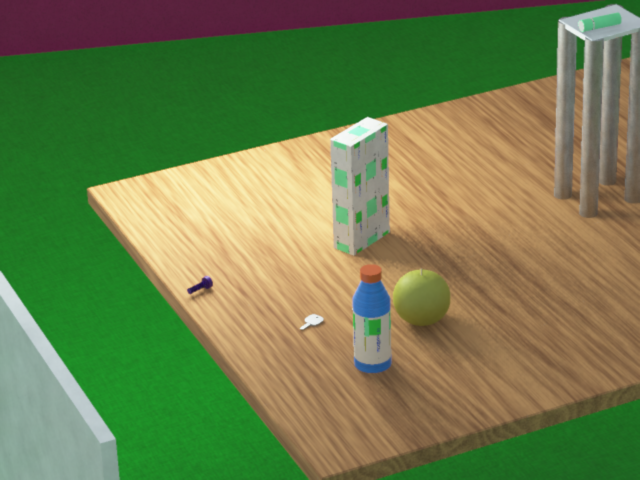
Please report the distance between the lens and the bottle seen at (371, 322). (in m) From the lens, the bottle seen at (371, 322) is about 3.10 m away.
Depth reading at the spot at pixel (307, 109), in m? The spot at pixel (307, 109) appears at a camera distance of 5.55 m.
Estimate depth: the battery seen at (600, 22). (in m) Along the camera's viewing axis, the battery seen at (600, 22) is 3.38 m out.
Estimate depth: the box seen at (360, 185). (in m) The box seen at (360, 185) sits 3.38 m from the camera.
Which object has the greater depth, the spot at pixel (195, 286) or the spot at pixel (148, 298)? Ranking the spot at pixel (195, 286) and the spot at pixel (148, 298) by depth, the farther comes out as the spot at pixel (148, 298).
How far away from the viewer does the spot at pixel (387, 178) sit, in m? The spot at pixel (387, 178) appears at a camera distance of 3.43 m.
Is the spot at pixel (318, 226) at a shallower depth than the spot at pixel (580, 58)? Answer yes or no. Yes
